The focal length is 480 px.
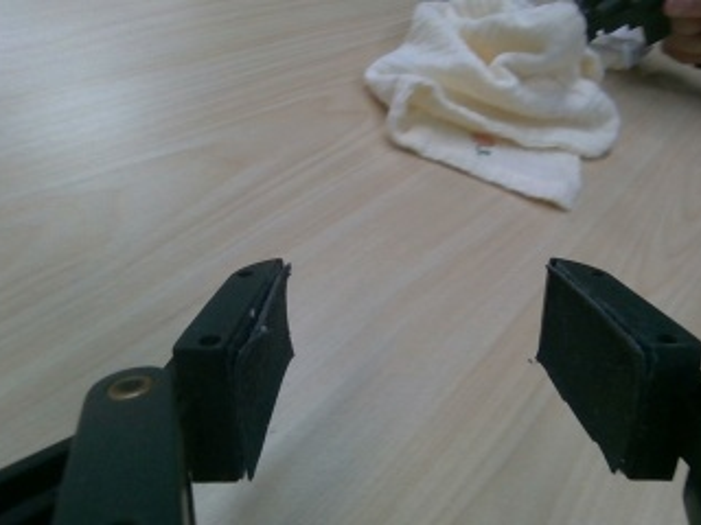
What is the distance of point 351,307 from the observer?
0.184 meters

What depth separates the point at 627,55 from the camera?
376mm

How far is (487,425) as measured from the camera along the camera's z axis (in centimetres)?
16.6

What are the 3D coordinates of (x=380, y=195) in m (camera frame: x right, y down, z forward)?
(0.014, -0.032, 0.225)

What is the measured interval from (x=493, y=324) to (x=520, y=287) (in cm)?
2.7

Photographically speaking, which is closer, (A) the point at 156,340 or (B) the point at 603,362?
(B) the point at 603,362

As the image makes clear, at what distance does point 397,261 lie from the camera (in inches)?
7.98

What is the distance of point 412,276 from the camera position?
0.199m

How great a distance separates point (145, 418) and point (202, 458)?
0.015 m

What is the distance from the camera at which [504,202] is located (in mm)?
242

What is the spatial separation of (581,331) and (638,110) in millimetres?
329

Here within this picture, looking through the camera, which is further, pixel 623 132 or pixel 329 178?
pixel 623 132

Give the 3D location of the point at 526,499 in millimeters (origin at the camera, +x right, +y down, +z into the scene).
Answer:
(58, 78, 152)

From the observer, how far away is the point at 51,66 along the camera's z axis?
0.234 meters

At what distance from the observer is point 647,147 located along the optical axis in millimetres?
306

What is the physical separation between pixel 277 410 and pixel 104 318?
6.6 centimetres

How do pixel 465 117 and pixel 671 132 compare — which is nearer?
pixel 465 117
